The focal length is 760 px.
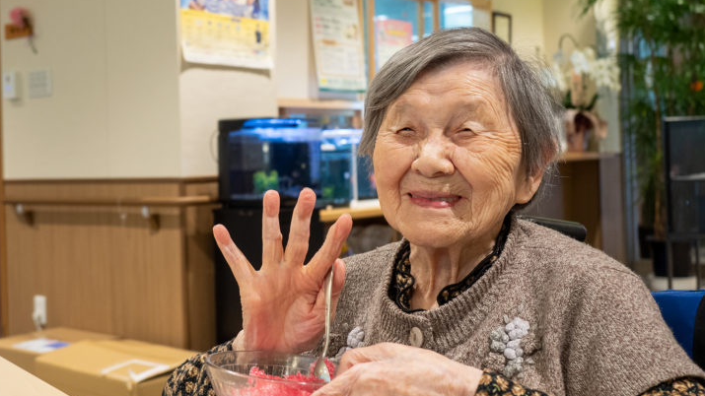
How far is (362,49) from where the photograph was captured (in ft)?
15.4

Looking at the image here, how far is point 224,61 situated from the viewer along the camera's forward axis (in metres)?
3.34

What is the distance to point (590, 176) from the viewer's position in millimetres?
6448

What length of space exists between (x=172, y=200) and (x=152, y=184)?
0.70 ft

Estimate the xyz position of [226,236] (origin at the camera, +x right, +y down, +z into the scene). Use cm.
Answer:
(-19, 6, 113)

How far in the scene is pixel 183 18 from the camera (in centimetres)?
316

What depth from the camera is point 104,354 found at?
3107mm

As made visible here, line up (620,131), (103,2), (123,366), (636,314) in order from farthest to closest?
1. (620,131)
2. (103,2)
3. (123,366)
4. (636,314)

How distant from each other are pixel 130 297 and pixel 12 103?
1.33 meters

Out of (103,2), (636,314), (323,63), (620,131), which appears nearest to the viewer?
(636,314)

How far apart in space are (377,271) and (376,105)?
294 mm

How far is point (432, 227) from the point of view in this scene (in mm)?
1179

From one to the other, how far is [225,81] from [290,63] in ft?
3.29

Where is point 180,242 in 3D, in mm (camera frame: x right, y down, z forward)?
(-730, 191, 3211)

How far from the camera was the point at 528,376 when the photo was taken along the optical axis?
108 centimetres

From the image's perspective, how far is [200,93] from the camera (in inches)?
128

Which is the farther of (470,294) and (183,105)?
(183,105)

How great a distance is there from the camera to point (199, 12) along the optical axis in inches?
127

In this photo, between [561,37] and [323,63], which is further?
[561,37]

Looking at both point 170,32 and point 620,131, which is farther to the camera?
point 620,131

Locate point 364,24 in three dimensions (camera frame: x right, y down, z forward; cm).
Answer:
(8, -112, 486)

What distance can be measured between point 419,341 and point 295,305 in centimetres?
20

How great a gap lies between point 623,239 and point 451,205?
5691 millimetres
